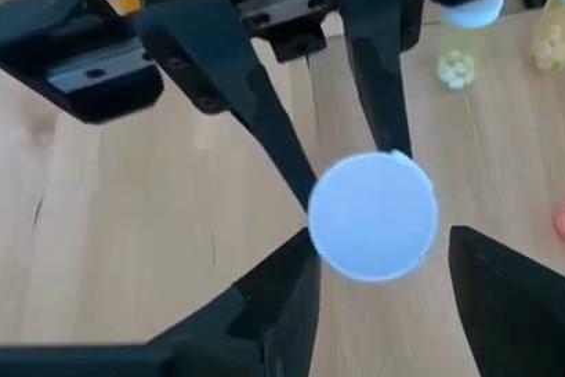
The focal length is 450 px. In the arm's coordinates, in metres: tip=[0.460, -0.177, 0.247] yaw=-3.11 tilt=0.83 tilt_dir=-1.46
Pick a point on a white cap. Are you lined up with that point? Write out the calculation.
White cap: pixel (372, 210)
Spot straight below the gripper: (390, 249)
Error right in the picture ≈ -0.003 m
Error up in the picture ≈ -0.002 m
Picture right, in the arm's axes = (cos(yaw), sin(yaw)) = (cos(-3.11), sin(-3.11)) = (-1.000, -0.032)
Picture up, in the arm's axes = (-sin(yaw), cos(yaw)) = (0.032, -1.000)
Move = error right * picture right + error up * picture up = -0.003 * (-1.000, -0.032) + (-0.002) * (0.032, -1.000) = (0.003, 0.002) m
New position = tip + move = (0.460, -0.177) + (0.003, 0.002) = (0.463, -0.175) m
Length of the move = sqrt(0.003^2 + 0.002^2) = 0.004 m
Lined up (within 0.02 m)? 0.004 < 0.02, so yes
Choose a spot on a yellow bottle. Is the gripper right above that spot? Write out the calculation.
Yellow bottle: pixel (470, 17)
Spot straight below the gripper: (390, 249)
Error right in the picture ≈ 0.040 m
Error up in the picture ≈ 0.115 m
Picture right, in the arm's axes = (cos(yaw), sin(yaw)) = (cos(-3.11), sin(-3.11)) = (-1.000, -0.032)
Picture up, in the arm's axes = (-sin(yaw), cos(yaw)) = (0.032, -1.000)
Move = error right * picture right + error up * picture up = 0.040 * (-1.000, -0.032) + 0.115 * (0.032, -1.000) = (-0.036, -0.116) m
New position = tip + move = (0.460, -0.177) + (-0.036, -0.116) = (0.424, -0.293) m
Length of the move = sqrt((-0.036)^2 + (-0.116)^2) = 0.121 m
Lined up (within 0.02 m)? 0.121 >= 0.02, so no
